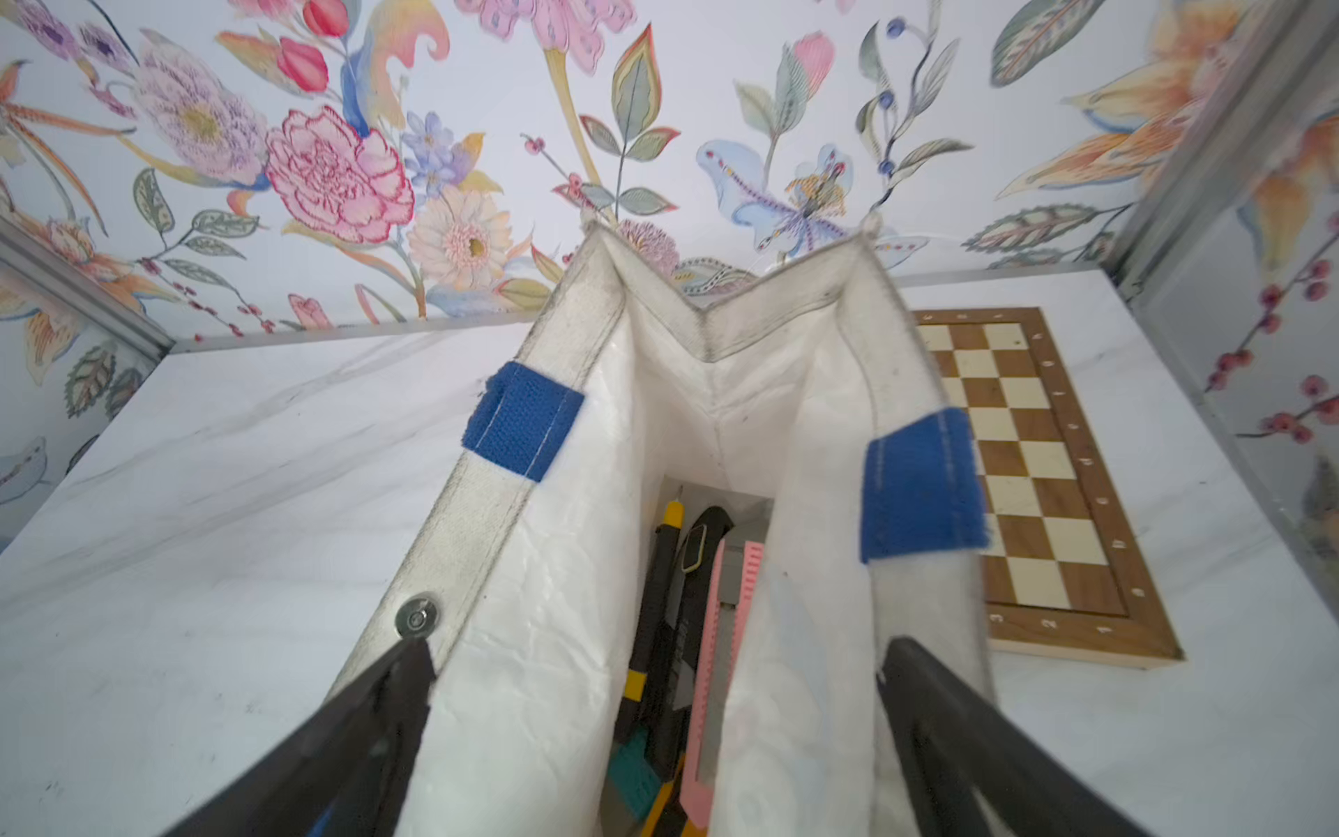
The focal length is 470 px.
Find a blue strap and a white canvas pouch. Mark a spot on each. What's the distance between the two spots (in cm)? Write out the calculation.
Blue strap: pixel (527, 408), depth ≈ 18.1 cm
White canvas pouch: pixel (769, 393), depth ≈ 21.8 cm
Gap across the image ≈ 10.3 cm
Depth gap = 21.8 - 18.1 = 3.7 cm
Distance = √(gap across the image² + depth gap²) = √(10.3² + 3.7²) = 10.9 cm
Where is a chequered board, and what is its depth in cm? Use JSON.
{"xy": [1071, 597], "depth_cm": 26.5}
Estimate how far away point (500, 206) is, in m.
0.480
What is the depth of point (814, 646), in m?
0.144
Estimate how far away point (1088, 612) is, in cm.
26.0
